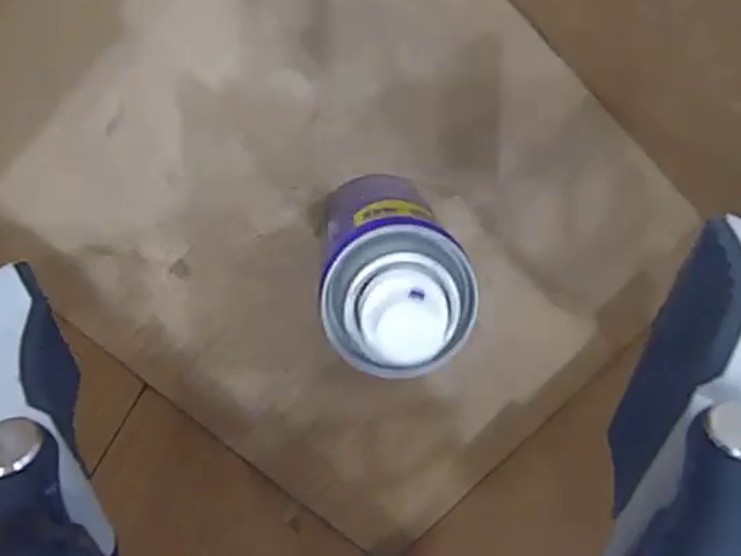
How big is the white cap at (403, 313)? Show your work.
Real size ≈ 2.6 cm
Opposite edges: (396, 266), (411, 365)
Size in the image = √((411 − 396)² + (365 − 266)²) = 100 px
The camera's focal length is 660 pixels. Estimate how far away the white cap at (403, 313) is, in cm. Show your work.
Depth = focal length × real size / size in the image = 660 × 2.6 / 100 = 17.2 cm
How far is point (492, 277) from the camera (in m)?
0.287
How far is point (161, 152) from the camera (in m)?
0.268
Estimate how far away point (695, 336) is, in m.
0.086
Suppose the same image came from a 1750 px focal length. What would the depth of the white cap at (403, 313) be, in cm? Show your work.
Depth = focal length × real size / size in the image = 1750 × 2.6 / 100 = 45.5 cm
